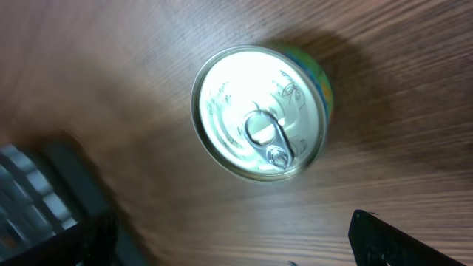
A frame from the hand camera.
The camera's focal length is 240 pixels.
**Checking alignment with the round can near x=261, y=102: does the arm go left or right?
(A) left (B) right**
(B)

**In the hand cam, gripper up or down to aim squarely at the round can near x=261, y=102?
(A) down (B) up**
(B)

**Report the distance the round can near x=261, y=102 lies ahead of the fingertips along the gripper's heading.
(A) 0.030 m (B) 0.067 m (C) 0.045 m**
(C)

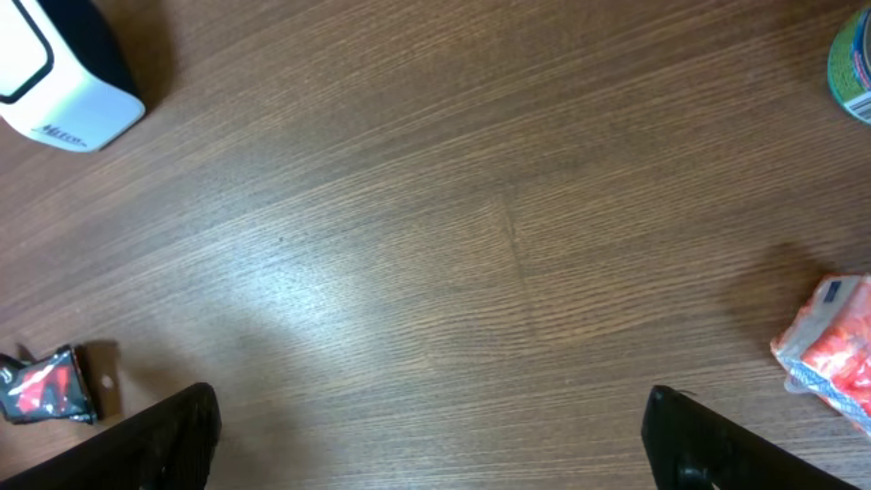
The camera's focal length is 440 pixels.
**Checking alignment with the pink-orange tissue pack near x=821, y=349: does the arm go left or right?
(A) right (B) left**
(A)

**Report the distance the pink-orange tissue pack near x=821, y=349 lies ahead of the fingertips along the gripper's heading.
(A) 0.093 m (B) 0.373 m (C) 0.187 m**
(A)

